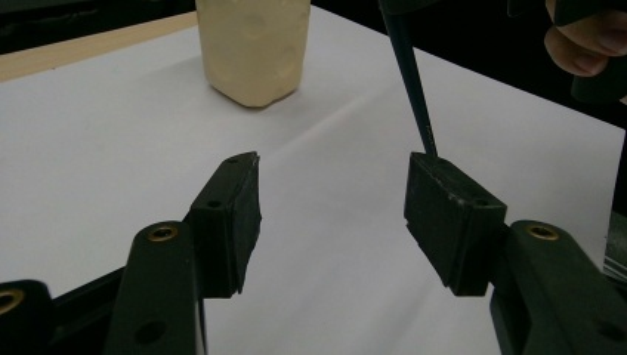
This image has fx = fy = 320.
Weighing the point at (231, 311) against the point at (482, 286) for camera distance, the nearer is the point at (482, 286).
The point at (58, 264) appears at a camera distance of 190mm.
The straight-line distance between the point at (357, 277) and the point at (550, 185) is 218mm.
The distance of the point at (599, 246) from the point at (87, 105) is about 452mm.
